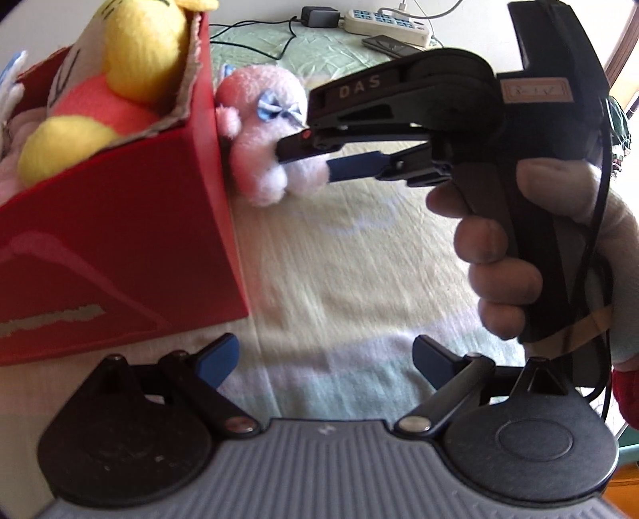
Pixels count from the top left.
[request] Distance of the spot at pixel x=122, y=70 from the lens? Use cm. Answer in JSON.
[reply] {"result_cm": 7.2}
[request] Which one is more distant from the lens: the spot at pixel x=334, y=183 or the spot at pixel x=255, y=178? Answer in JSON.
[reply] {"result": "spot at pixel x=334, y=183"}
[request] How far is the spot at pixel x=288, y=20 located from the spot at pixel x=482, y=310? Use cm. Answer in JSON.
[reply] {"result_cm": 57.4}
[request] depth of the spot at pixel x=288, y=20
Use cm. Answer in JSON.
[reply] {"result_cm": 41.1}
[request] Between the spot at pixel x=334, y=183 and the spot at pixel x=255, y=178, how far is it? Use cm. Answer in JSON.
[reply] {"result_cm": 7.0}
